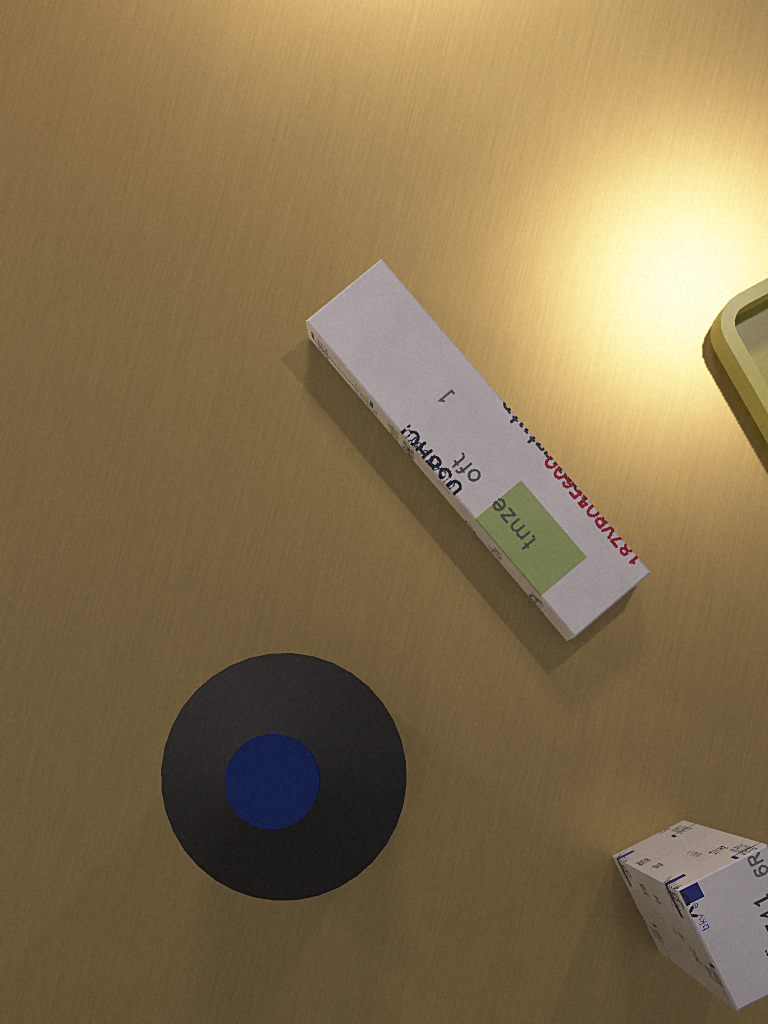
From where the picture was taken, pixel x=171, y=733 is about sixty-nine centimetres away.
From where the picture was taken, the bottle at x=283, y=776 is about sixty-two centimetres away.
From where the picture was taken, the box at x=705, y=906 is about seventy-two centimetres away.
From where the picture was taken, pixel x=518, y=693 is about ninety-three centimetres away.
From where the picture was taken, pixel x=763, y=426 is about ninety-three centimetres away.
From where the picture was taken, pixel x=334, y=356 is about ninety-one centimetres away.
